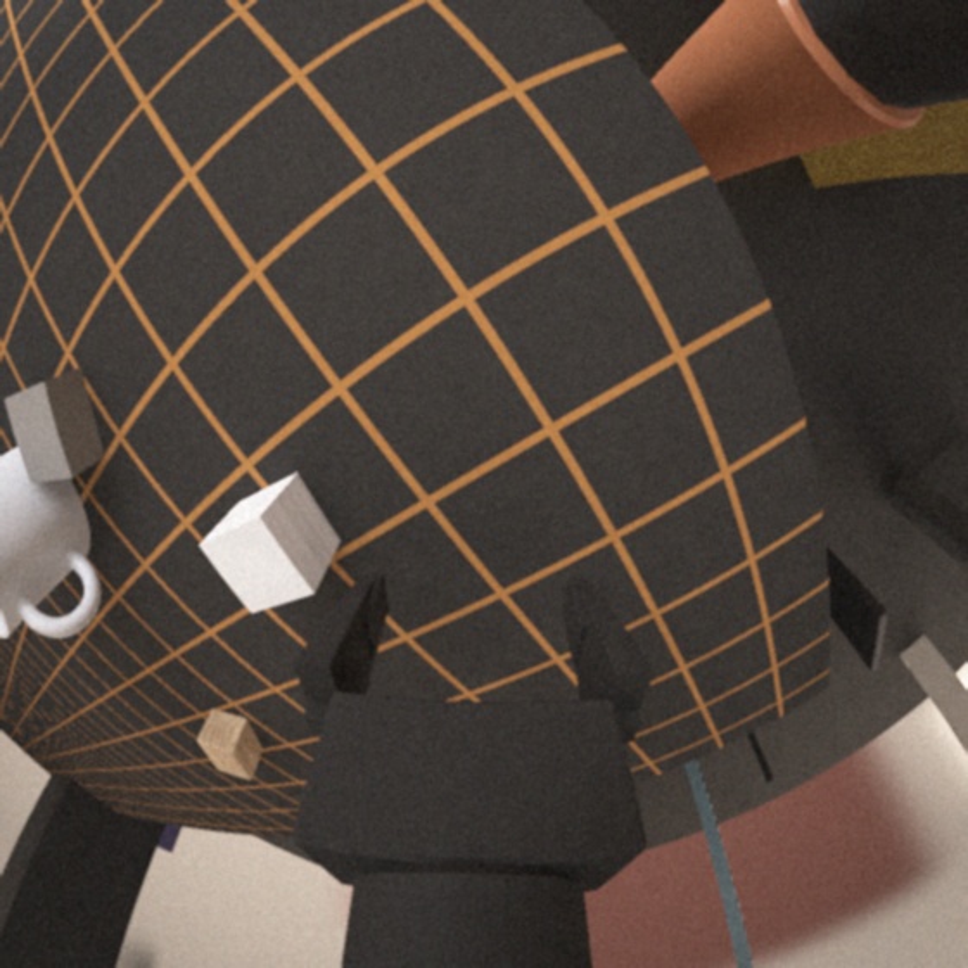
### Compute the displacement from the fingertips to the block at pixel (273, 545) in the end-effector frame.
The move is 3 inches left, 1 inch up and 1 inch back.

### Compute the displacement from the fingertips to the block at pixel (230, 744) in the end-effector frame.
The move is 7 inches left, 6 inches down and 0 inches back.

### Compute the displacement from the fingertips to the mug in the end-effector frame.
The move is 9 inches left, 1 inch up and 1 inch back.

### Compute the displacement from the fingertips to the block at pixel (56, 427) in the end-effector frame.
The move is 7 inches left, 3 inches up and 0 inches back.

